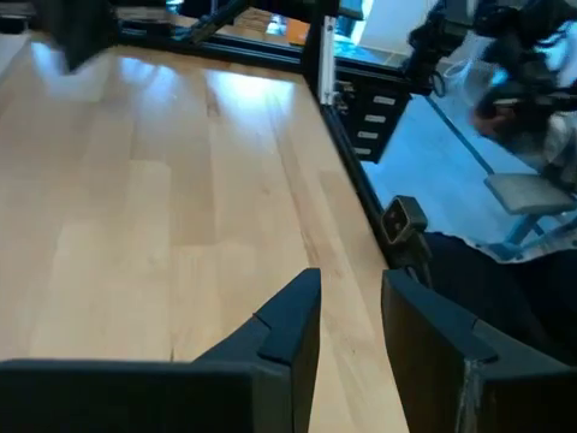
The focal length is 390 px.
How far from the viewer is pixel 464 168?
2.63 meters

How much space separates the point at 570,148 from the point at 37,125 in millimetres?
811

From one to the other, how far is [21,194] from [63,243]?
0.08 m

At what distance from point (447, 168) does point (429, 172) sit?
20.4cm

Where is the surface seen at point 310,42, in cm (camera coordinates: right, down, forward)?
(4.3, -33.2, 74.5)

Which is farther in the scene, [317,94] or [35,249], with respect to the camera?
[317,94]

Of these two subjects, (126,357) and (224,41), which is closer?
(126,357)

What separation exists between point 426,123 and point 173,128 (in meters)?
2.83

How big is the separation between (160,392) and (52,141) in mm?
508

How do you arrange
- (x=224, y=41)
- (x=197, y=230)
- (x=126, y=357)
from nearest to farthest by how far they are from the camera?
(x=126, y=357), (x=197, y=230), (x=224, y=41)

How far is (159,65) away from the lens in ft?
2.13

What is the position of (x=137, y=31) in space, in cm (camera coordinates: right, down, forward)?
(-25.8, -31.7, 67.8)

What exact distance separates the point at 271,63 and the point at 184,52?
160mm

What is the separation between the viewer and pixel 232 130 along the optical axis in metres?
0.57

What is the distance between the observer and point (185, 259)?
388mm

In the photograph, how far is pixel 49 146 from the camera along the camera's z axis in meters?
0.45

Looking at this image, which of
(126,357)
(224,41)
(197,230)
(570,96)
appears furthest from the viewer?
(224,41)

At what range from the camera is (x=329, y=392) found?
1.078 feet

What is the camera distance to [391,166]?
7.774 ft

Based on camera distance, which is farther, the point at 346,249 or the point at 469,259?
the point at 469,259

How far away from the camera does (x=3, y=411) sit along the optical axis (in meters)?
0.04

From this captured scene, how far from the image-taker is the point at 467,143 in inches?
117.07

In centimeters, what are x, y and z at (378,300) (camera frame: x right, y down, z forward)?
(9.6, 9.0, 41.4)
